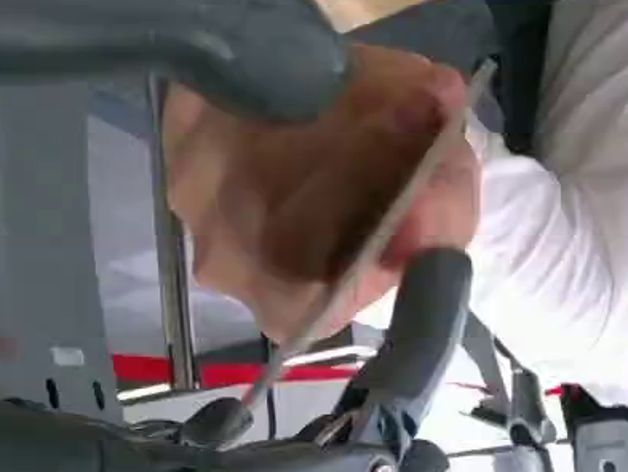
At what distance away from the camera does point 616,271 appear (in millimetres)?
660

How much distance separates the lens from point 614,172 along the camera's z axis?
2.241 feet

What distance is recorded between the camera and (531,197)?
631mm

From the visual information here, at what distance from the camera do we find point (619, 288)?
2.156ft

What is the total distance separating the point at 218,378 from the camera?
1.547 m

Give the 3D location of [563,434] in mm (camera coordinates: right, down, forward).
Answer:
(650, 518, 1771)

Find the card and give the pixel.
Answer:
(368,245)

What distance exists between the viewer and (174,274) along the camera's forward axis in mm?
1485

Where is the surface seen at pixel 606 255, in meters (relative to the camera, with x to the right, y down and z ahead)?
(0.280, 0.019, 0.664)

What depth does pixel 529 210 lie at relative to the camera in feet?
2.058

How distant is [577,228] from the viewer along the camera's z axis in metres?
0.656
